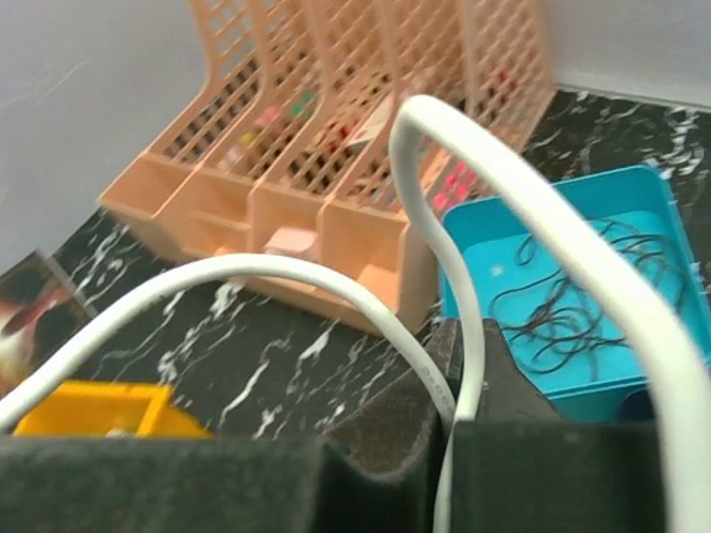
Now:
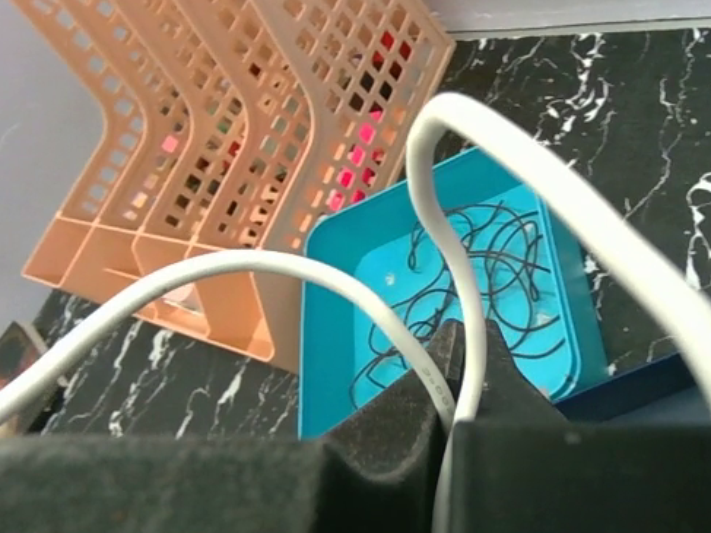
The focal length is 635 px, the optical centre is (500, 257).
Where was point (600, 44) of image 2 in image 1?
[694, 118]
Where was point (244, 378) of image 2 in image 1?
[331, 338]
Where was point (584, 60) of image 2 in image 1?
[677, 128]
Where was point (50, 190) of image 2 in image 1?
[98, 132]
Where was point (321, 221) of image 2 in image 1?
[457, 205]
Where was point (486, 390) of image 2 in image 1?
on the gripper
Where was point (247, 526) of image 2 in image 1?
on the gripper
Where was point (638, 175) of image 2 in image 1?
out of view
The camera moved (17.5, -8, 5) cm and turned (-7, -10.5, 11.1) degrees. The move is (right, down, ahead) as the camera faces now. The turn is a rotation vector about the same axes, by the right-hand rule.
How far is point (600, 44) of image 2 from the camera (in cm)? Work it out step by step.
Match in image 1: (694, 118)
Lens distortion: small
Corrected for the turn = (694, 118) rotated by (7, 10.5, -11.1) degrees = (798, -31)
Parallax in x = 798 − 600 = 198 px
Pixels from centre = 798 − 500 = 298 px
Depth = (focal length × move right − pixels from centre × move ahead) ÷ parallax = (635 × 17.5 − 298 × 5) ÷ 198 = (11112.5 − 1490) ÷ 198 = 9622.5 ÷ 198 = 48.6 cm
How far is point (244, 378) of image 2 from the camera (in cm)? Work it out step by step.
Match in image 1: (331, 338)
Lens distortion: small
Corrected for the turn = (331, 338) rotated by (7, 10.5, -11.1) degrees = (462, 278)
Parallax in x = 462 − 244 = 218 px
Pixels from centre = 462 − 500 = -38 px
Depth = (focal length × move right − pixels from centre × move ahead) ÷ parallax = (635 × 17.5 − (-38) × 5) ÷ 218 = (11112.5 − (-190)) ÷ 218 = 11302.5 ÷ 218 = 51.8 cm
